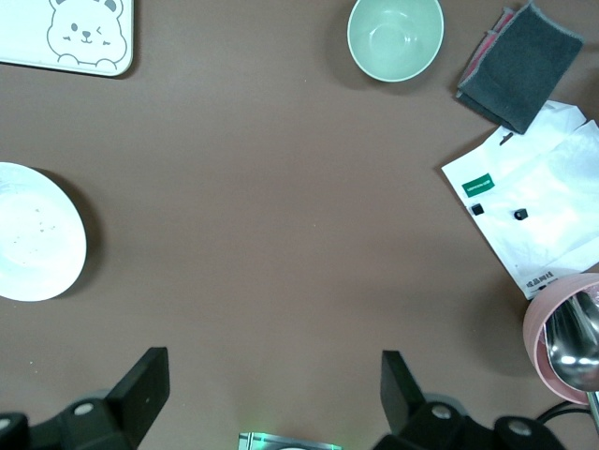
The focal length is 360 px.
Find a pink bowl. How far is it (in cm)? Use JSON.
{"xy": [566, 286], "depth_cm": 51.0}
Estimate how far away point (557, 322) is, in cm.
54.2
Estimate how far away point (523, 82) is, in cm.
49.6
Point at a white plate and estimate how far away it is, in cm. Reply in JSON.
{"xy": [42, 233], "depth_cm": 58.8}
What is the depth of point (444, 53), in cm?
50.6
